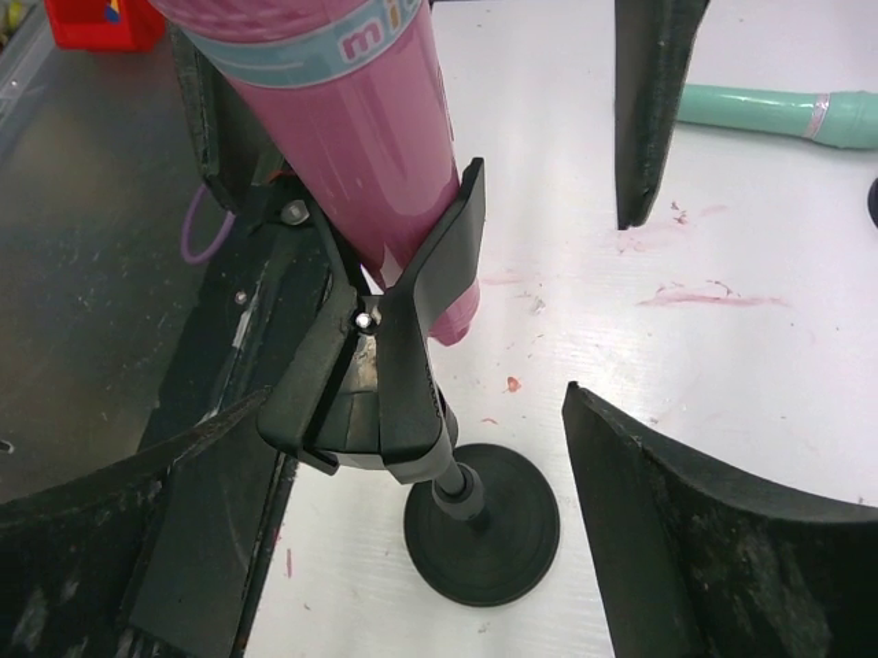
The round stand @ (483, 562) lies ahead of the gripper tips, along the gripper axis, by 3.4 centimetres.
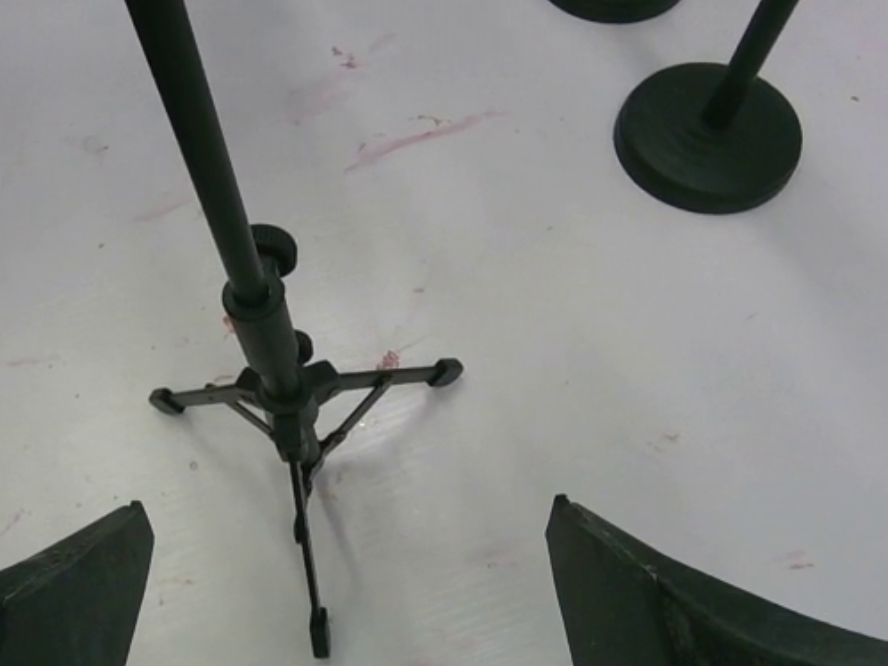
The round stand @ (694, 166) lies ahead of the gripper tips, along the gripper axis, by 30.1 centimetres.
